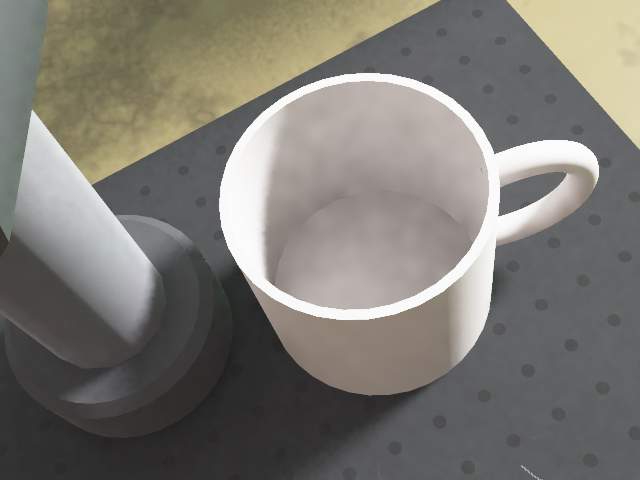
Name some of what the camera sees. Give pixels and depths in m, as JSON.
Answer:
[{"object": "mug", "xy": [381, 225], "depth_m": 0.325}]

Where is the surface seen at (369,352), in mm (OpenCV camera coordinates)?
(15, 34, 259)

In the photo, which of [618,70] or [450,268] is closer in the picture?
[450,268]

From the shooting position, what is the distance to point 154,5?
0.40 meters

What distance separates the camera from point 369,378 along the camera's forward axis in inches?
11.13

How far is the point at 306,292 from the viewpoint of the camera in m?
0.32

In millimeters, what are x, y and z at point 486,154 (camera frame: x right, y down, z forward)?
(49, -25, 250)

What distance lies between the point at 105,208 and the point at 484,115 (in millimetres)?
167

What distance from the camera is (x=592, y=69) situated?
34.8cm

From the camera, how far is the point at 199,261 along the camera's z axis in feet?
0.97

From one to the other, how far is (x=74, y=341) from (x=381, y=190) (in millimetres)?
132

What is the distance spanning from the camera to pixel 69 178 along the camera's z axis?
0.22 meters

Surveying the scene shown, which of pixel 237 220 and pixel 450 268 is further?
pixel 450 268

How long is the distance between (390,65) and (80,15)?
152 millimetres

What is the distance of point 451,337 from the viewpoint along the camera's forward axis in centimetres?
27.2

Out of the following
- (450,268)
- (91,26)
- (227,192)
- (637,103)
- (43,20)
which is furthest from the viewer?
(91,26)

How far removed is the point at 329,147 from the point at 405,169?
1.24 inches

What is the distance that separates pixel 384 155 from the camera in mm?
307
